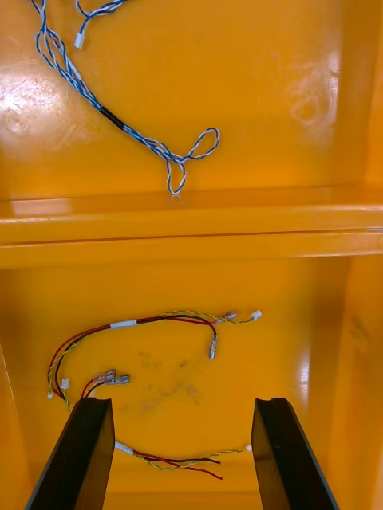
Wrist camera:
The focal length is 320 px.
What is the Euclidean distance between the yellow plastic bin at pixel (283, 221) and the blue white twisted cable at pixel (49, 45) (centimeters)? 19.2
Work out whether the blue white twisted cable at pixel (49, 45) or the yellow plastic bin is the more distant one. blue white twisted cable
